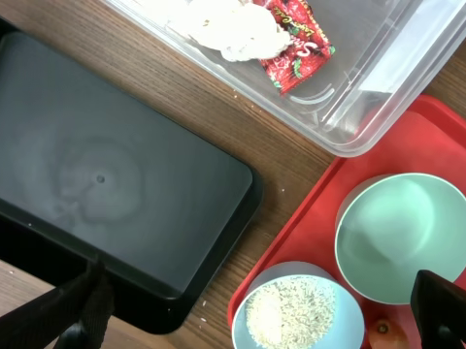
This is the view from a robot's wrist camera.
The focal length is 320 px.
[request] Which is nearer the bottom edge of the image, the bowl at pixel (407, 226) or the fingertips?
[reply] the fingertips
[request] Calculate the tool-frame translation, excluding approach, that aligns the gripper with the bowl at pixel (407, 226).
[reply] 14.4 centimetres right, 10.9 centimetres down
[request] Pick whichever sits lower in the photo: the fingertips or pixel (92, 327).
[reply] pixel (92, 327)
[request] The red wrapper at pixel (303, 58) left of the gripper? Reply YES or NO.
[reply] NO
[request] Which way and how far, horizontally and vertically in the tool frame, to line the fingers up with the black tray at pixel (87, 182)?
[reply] 16.4 centimetres left, 6.4 centimetres down
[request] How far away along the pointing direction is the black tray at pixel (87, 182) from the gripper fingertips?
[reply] 19.2 centimetres
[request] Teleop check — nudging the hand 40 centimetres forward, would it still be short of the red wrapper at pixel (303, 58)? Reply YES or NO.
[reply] NO
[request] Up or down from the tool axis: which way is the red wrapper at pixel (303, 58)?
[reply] up
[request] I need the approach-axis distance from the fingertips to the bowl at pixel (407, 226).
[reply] 18.6 centimetres
